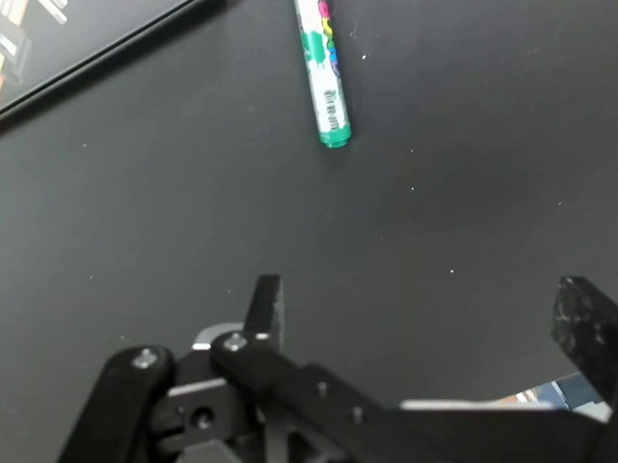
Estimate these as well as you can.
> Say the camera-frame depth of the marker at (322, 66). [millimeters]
289
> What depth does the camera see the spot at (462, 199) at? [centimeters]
33.2
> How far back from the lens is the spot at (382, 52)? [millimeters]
298
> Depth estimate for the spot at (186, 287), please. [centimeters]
39.8
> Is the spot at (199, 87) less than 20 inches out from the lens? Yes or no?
yes
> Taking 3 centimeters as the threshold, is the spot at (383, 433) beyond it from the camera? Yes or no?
yes
